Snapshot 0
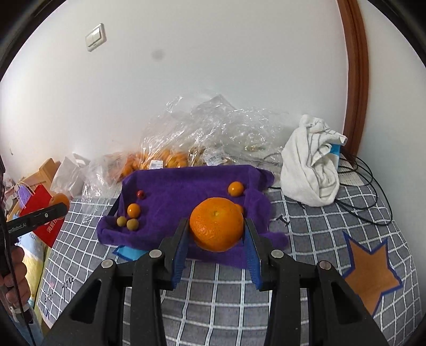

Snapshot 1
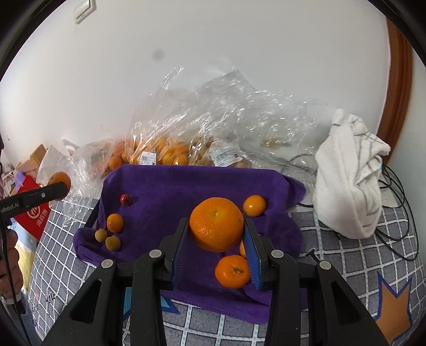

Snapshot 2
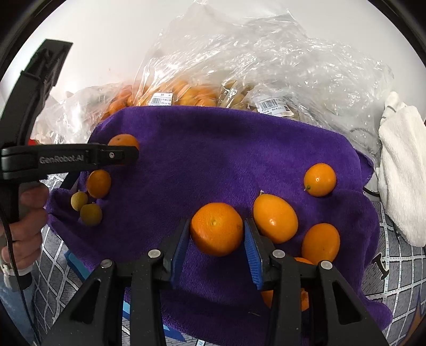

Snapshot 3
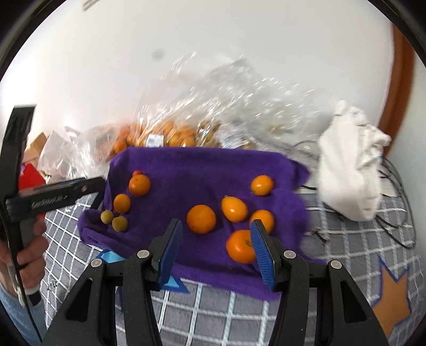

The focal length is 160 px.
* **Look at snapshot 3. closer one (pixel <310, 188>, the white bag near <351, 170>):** the white bag near <351, 170>
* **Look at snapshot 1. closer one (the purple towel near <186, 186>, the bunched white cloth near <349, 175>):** the bunched white cloth
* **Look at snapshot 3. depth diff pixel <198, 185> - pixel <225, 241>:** 69 millimetres
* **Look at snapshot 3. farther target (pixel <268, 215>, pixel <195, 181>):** pixel <195, 181>
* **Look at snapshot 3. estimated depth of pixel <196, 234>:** 224 millimetres
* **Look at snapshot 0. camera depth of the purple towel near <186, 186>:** 401 millimetres
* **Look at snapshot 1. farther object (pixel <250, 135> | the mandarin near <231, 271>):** pixel <250, 135>
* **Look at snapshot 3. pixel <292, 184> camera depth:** 226 millimetres
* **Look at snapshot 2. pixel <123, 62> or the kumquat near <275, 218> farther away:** pixel <123, 62>
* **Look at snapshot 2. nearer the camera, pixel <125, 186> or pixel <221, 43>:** pixel <125, 186>
